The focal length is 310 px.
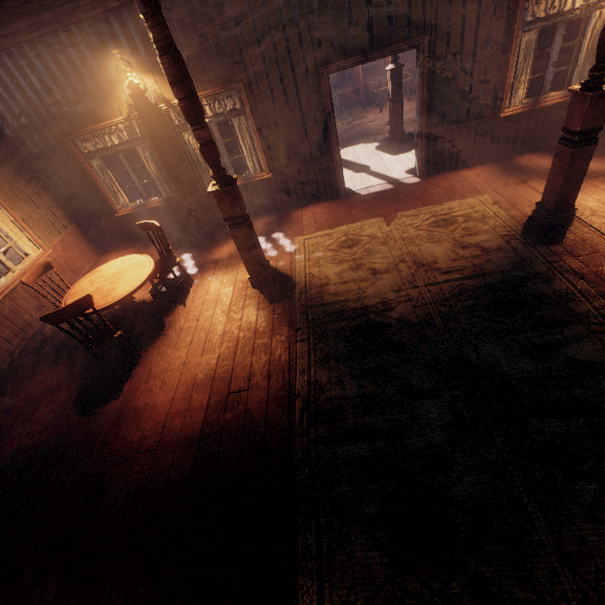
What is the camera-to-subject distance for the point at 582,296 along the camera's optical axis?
3.39 m

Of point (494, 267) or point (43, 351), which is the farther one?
point (43, 351)

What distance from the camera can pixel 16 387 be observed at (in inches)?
182

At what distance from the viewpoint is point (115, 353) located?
465 centimetres

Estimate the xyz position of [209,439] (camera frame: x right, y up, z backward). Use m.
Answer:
(-0.99, -1.45, -3.24)

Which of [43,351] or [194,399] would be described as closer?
[194,399]

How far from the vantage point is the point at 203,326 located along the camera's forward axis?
4617mm

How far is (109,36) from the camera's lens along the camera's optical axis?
4.89m

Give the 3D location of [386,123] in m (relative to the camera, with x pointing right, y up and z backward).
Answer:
(3.52, 7.50, -12.85)

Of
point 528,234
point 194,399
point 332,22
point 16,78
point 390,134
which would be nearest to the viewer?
point 194,399

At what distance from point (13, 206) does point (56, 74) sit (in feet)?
8.16

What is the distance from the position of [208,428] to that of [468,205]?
5.24 metres

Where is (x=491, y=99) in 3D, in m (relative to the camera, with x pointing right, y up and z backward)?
(3.44, 3.69, -5.58)

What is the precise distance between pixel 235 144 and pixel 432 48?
12470mm

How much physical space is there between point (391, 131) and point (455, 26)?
11.3ft

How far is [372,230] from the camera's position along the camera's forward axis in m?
5.37

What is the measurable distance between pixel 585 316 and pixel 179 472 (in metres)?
4.47

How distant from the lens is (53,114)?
5.58 m

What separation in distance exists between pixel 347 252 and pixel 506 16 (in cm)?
444

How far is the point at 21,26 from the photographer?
15.5 feet

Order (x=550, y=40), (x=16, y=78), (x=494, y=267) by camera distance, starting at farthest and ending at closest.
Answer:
(x=550, y=40)
(x=16, y=78)
(x=494, y=267)

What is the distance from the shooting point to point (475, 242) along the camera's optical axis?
4.48 metres

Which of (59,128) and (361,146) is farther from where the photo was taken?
(361,146)
